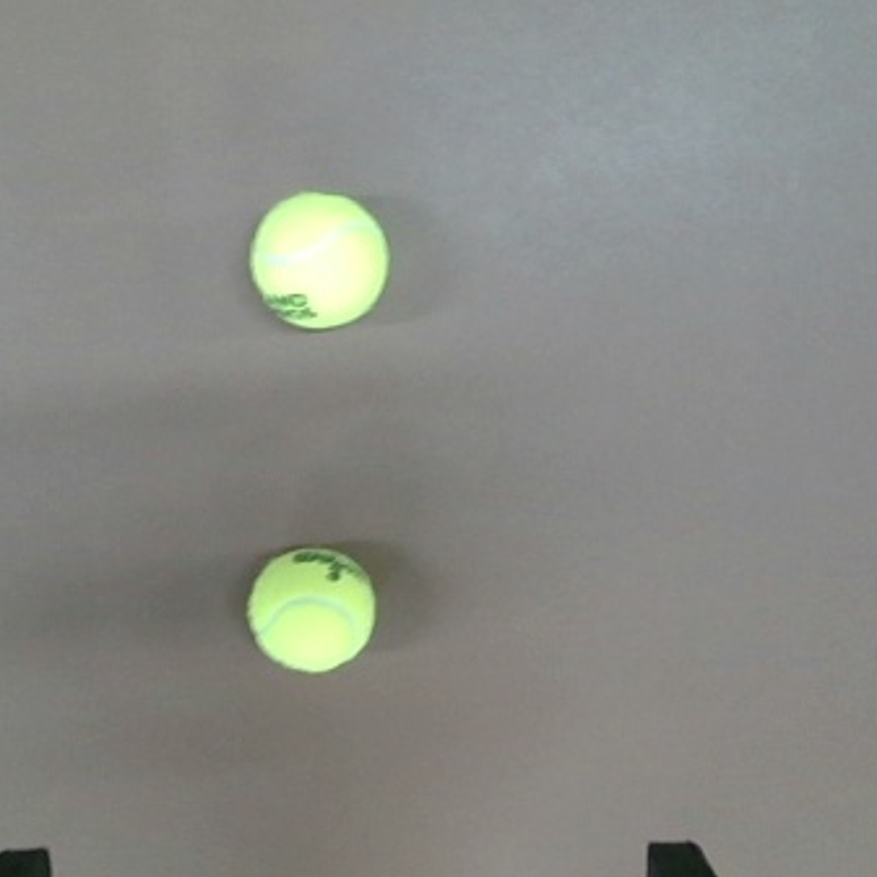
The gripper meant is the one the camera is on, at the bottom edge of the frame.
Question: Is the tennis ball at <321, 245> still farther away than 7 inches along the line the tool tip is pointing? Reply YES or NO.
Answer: YES

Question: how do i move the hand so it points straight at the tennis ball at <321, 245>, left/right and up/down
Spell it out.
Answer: Left one inch, up six inches

